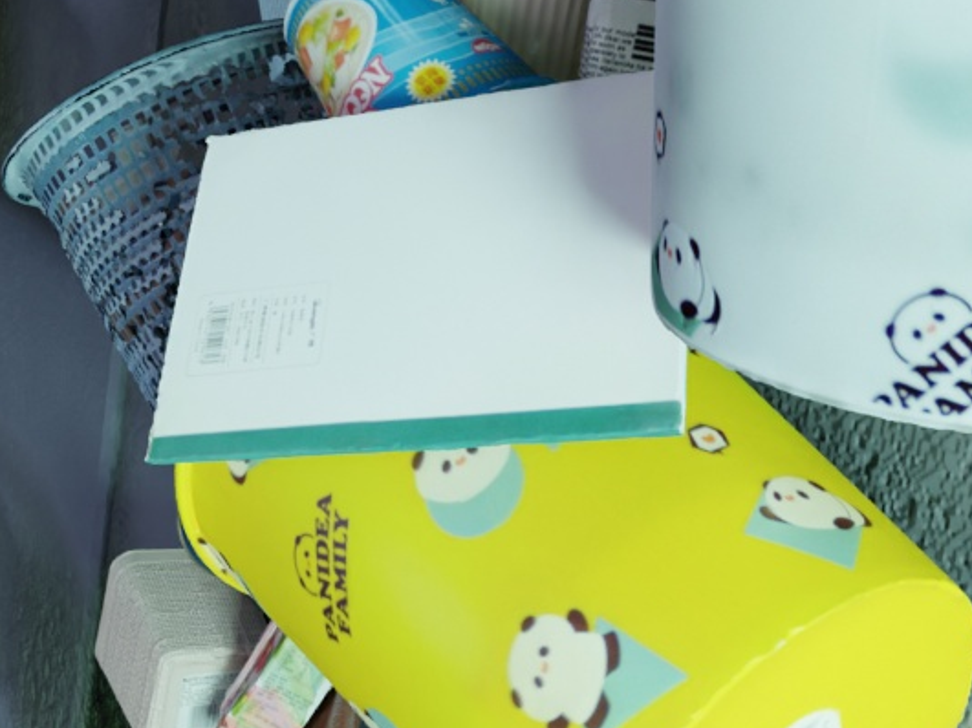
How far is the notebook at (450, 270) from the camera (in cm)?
63.5
